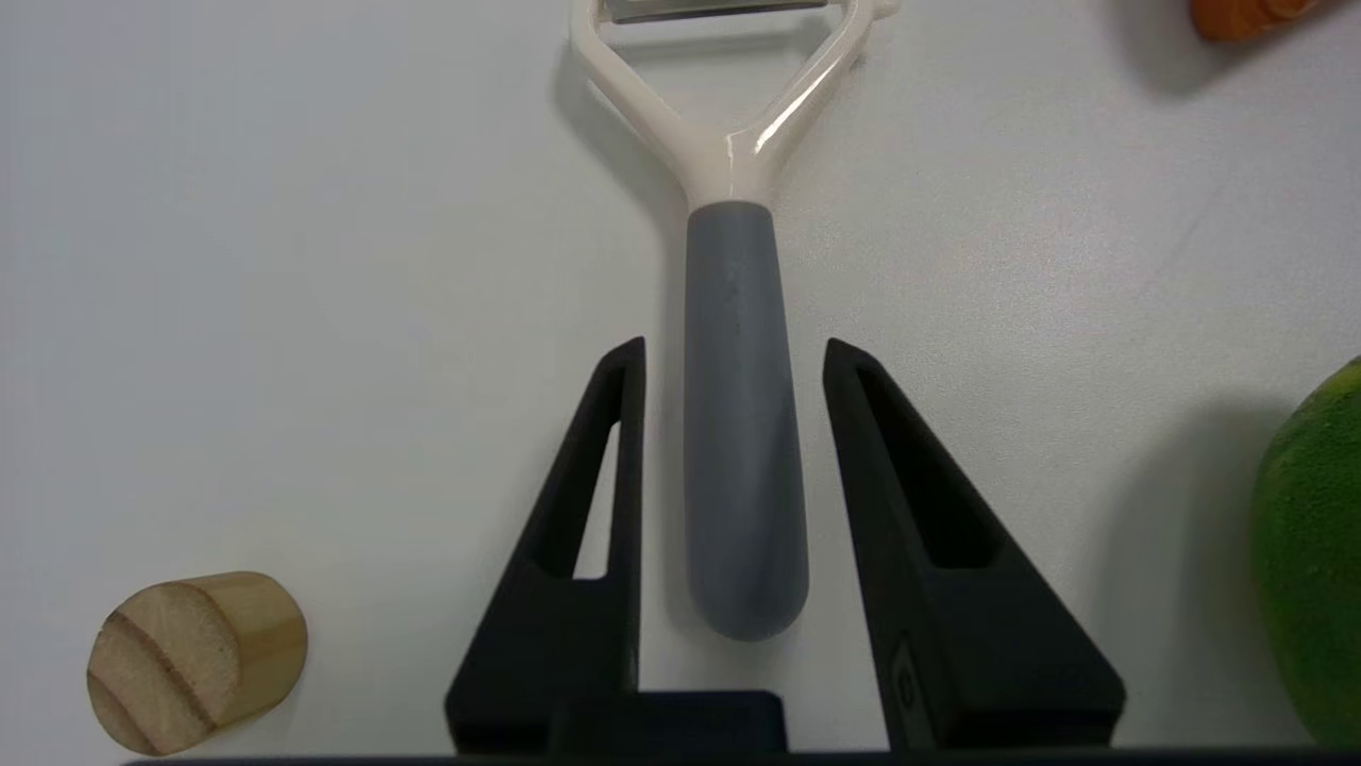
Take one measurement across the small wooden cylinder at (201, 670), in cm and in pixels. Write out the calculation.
True size ≈ 3.2 cm
Opposite edges: (161, 583), (228, 729)
Apparent size = √((228 - 161)² + (729 - 583)²) = 161 px
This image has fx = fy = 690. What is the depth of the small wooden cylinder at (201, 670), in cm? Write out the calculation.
Depth = focal length × true size / apparent size = 690 × 3.2 / 161 = 13.7 cm
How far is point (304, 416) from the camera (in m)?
0.16
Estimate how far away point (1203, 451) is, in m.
0.14
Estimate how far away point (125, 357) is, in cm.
16.7
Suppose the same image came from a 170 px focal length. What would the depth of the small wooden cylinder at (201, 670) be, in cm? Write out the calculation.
Depth = focal length × true size / apparent size = 170 × 3.2 / 161 = 3.4 cm
